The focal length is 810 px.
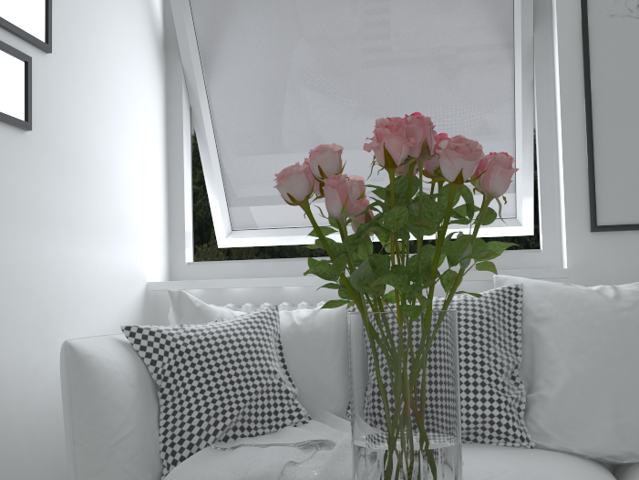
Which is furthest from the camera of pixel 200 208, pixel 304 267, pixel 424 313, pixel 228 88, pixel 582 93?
pixel 200 208

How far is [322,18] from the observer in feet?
9.71

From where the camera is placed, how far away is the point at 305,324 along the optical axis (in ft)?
7.76

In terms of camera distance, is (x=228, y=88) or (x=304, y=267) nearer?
(x=304, y=267)

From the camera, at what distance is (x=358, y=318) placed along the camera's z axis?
1.16 m

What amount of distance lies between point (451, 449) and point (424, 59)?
207 centimetres

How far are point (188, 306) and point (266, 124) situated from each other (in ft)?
3.63

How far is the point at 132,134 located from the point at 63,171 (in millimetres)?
512

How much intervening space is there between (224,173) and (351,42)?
75 centimetres

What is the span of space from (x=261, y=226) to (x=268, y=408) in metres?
1.37

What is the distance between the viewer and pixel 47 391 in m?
2.15

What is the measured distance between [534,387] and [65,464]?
4.26 feet

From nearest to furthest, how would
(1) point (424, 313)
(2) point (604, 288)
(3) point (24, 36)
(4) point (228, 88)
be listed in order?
(1) point (424, 313), (3) point (24, 36), (2) point (604, 288), (4) point (228, 88)

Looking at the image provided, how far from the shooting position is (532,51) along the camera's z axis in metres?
2.87

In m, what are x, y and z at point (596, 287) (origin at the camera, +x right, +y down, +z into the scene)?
(0.79, 0.14, 2.29)

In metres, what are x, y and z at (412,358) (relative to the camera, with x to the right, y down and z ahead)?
(0.13, 0.16, 1.12)

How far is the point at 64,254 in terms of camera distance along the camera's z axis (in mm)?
2272

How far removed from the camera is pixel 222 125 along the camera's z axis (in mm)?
3206

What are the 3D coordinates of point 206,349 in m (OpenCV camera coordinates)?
(-0.29, 0.28, 2.08)

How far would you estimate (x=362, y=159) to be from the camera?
3.18m

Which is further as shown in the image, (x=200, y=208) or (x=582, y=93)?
(x=200, y=208)

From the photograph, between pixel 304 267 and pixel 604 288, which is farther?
pixel 304 267

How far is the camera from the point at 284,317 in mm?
2395
